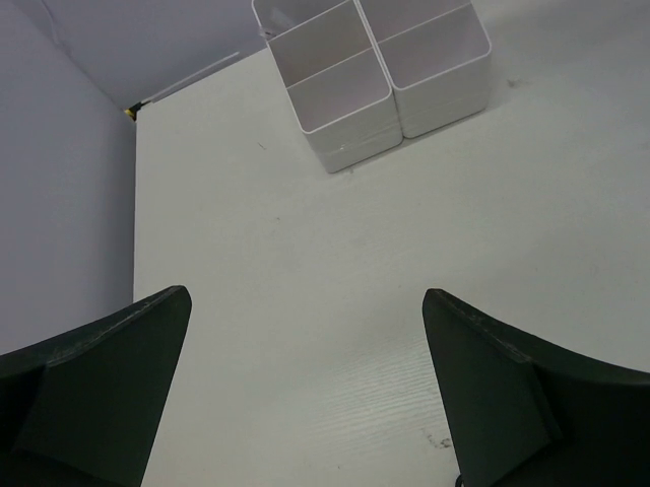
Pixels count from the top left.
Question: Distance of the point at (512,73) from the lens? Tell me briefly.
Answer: 41.7 cm.

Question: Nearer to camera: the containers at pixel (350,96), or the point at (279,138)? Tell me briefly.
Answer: The closer one is the containers at pixel (350,96).

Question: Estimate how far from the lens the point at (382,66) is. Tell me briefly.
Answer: Maybe 36.9 cm.

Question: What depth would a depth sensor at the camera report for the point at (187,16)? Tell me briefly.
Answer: That's 56.1 cm.

